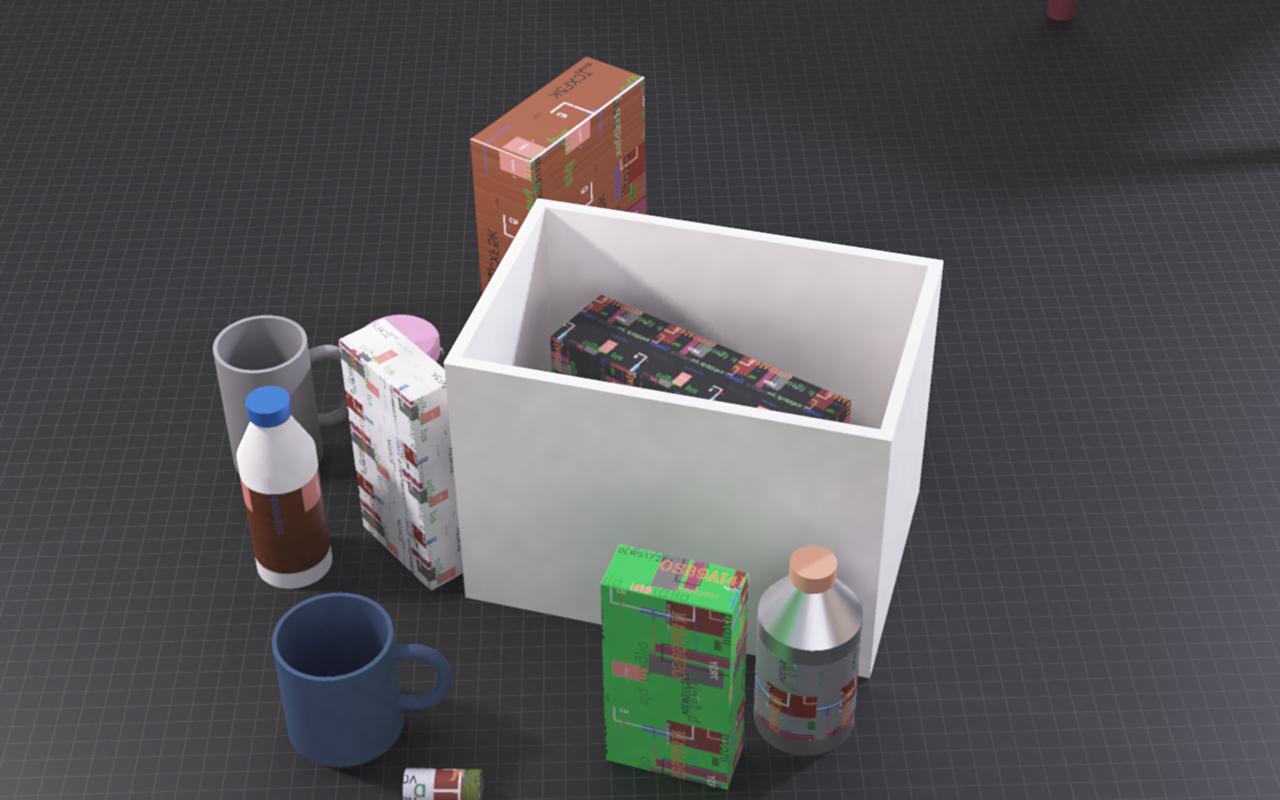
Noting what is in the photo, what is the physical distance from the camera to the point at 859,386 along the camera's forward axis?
4.910ft

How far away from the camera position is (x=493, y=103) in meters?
2.001

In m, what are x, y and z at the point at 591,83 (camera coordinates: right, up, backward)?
(-0.039, 0.252, -1.603)

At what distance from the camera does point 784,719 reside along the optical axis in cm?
133.9

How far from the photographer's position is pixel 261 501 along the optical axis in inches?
56.30

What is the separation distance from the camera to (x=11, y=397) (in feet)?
5.435

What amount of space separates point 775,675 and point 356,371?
364 millimetres

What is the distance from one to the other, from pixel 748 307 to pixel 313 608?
385 mm

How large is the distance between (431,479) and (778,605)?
10.80 inches

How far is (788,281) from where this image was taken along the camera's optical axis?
4.770 feet

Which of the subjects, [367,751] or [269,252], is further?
[269,252]

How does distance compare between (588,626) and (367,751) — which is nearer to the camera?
(367,751)

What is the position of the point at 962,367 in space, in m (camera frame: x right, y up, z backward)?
(0.268, 0.027, -1.674)

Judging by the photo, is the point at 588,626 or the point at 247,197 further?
the point at 247,197

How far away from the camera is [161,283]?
1.776m

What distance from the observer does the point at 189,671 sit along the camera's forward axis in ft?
4.662

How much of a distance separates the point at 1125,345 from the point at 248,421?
0.727m
